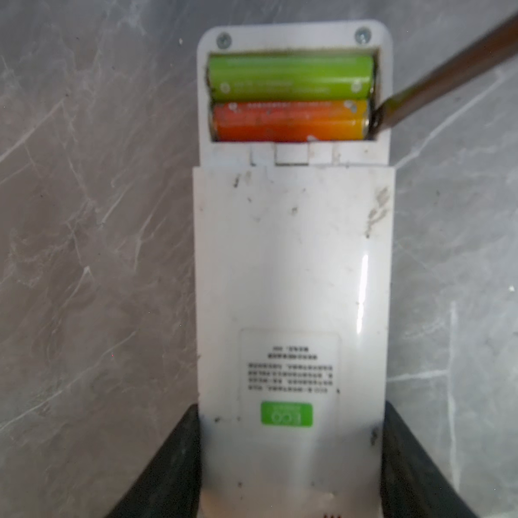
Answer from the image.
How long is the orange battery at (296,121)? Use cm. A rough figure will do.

about 4 centimeters

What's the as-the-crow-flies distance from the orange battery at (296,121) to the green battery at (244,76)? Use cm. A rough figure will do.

about 2 centimeters

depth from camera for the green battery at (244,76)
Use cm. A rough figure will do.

about 8 centimeters

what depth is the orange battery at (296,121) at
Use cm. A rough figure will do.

about 8 centimeters

